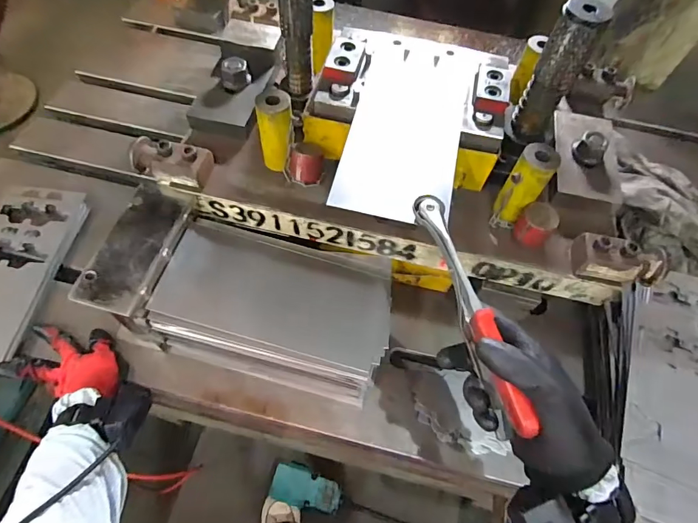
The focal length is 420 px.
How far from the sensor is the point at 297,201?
0.505 metres

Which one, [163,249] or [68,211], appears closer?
[163,249]

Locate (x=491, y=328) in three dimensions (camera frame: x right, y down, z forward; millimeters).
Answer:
(109, 51, 325)

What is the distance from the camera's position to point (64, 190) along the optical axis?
2.107 feet

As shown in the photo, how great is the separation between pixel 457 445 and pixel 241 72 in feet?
1.828

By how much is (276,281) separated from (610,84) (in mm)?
562

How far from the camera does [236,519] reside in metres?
1.240

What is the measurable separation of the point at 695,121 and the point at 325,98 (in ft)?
2.802

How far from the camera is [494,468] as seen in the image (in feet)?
1.638

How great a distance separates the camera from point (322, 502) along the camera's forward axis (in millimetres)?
1186

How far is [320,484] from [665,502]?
92.8cm

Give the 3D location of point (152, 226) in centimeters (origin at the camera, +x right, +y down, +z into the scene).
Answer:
(-23.2, -4.2, 50.1)

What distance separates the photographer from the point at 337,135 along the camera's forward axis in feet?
1.720

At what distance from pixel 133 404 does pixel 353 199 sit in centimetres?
31.5

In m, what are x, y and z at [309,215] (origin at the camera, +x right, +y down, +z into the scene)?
(-0.048, -0.056, 0.514)

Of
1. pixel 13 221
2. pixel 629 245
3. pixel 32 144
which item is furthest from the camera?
pixel 32 144

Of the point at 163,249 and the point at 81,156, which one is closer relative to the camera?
the point at 163,249

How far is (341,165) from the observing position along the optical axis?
44.2 centimetres

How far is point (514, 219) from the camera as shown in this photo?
515 mm

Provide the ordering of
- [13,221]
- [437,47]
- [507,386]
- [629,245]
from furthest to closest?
[13,221], [437,47], [629,245], [507,386]

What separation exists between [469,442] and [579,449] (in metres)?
0.228

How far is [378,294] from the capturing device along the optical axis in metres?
0.515
